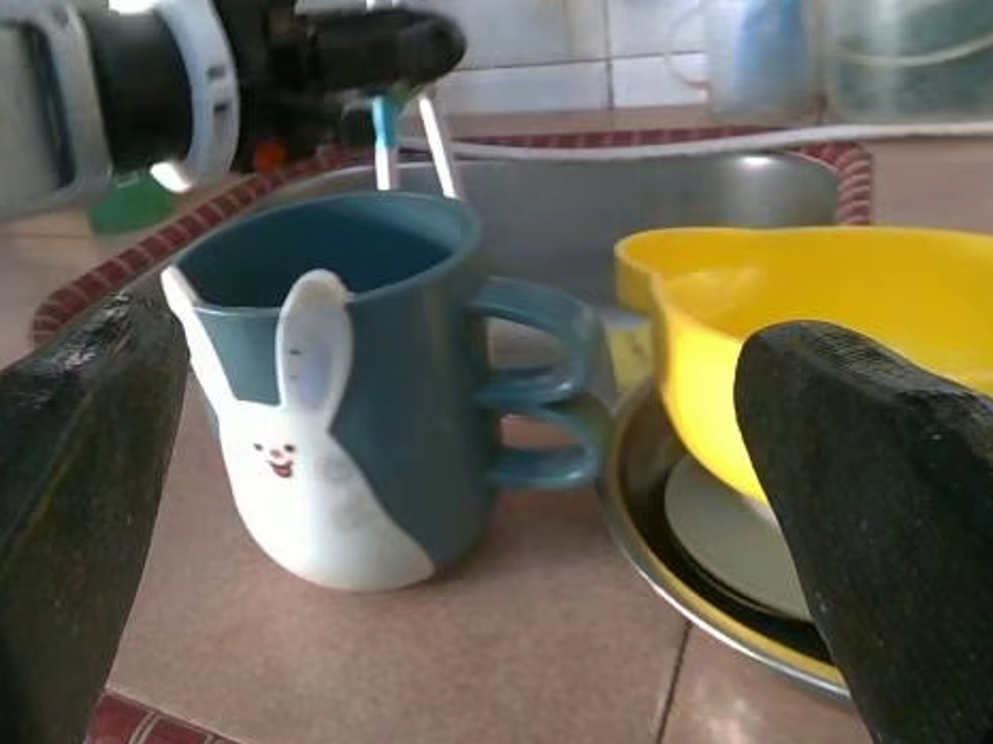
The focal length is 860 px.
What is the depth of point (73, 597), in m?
0.067
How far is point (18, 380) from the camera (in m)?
0.074
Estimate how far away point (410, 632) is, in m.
0.224
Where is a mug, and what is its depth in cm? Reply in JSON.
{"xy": [333, 312], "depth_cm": 18.4}
